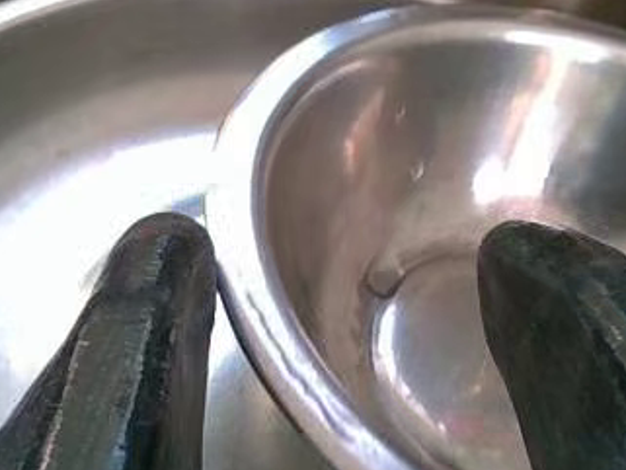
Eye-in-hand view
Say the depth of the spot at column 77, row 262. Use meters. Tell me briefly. That's 0.159 meters.
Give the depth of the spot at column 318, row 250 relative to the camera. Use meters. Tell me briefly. Approximately 0.144 meters.
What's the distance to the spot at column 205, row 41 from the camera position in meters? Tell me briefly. That's 0.185 meters.
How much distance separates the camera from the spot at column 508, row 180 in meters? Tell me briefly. About 0.155 meters from the camera.
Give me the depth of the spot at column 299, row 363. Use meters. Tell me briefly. 0.093 meters from the camera.
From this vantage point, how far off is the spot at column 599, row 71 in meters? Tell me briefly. It's about 0.150 meters away.
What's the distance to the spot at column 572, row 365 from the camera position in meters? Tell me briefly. The camera is 0.078 meters from the spot at column 572, row 365.
